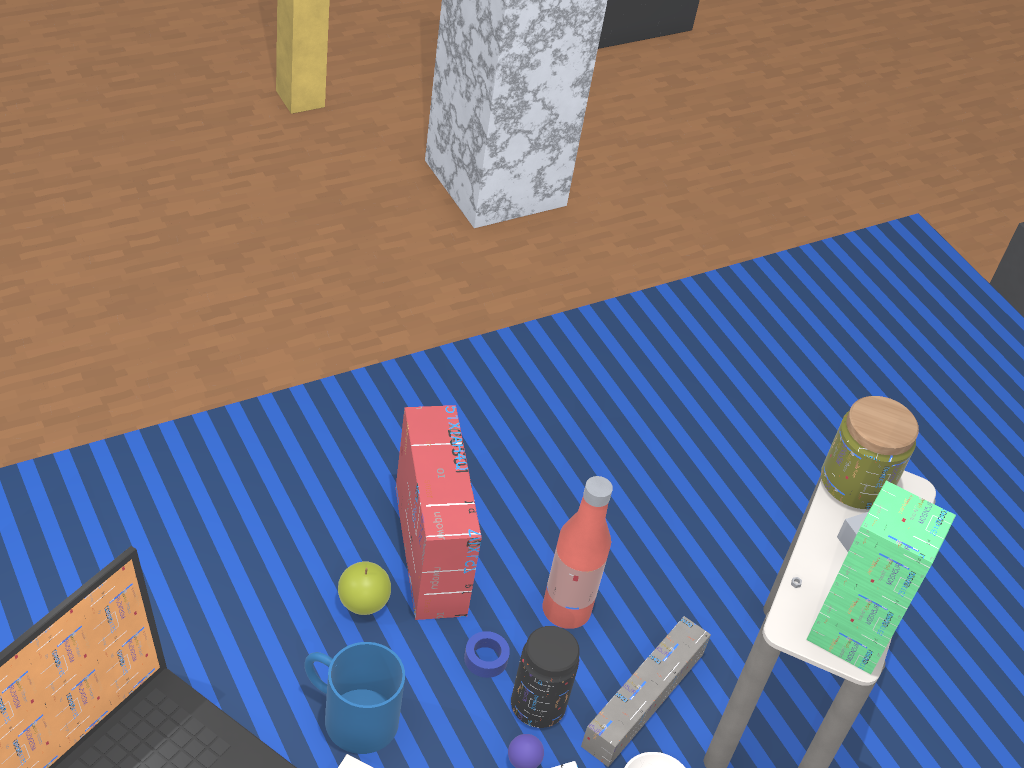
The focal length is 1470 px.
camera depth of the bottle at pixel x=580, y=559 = 1.7 m
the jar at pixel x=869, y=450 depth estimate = 1.5 m
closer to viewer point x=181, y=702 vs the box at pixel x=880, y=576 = the box at pixel x=880, y=576
